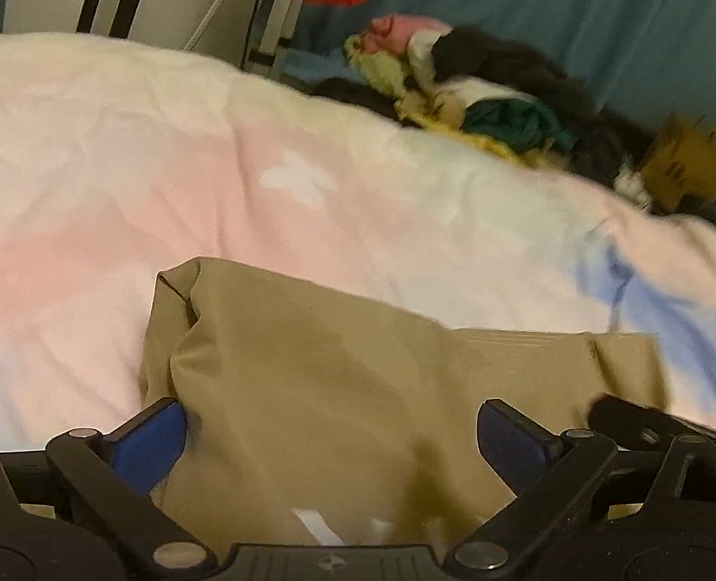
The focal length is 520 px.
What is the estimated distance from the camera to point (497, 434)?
0.425 ft

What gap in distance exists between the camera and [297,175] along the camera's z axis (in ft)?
1.15

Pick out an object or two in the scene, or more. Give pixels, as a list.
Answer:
- tan garment [329,354]

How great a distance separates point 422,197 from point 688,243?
470 millimetres

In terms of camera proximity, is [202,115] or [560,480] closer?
[560,480]

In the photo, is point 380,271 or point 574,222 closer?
point 380,271

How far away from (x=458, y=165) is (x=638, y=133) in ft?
4.91

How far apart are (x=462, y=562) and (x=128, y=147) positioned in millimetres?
339

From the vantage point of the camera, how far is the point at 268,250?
0.29 m

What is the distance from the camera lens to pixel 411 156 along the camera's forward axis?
0.50 metres

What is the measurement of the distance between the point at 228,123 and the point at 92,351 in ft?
0.85

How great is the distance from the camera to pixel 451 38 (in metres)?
1.08

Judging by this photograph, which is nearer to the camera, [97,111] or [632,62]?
[97,111]

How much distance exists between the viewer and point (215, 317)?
0.584ft

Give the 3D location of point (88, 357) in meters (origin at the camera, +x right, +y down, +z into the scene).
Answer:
(-0.113, 0.029, 0.196)

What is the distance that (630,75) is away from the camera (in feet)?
4.96

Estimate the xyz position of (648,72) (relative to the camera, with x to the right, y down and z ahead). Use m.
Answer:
(1.040, -0.766, 1.506)

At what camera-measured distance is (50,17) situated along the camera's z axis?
50.14 inches
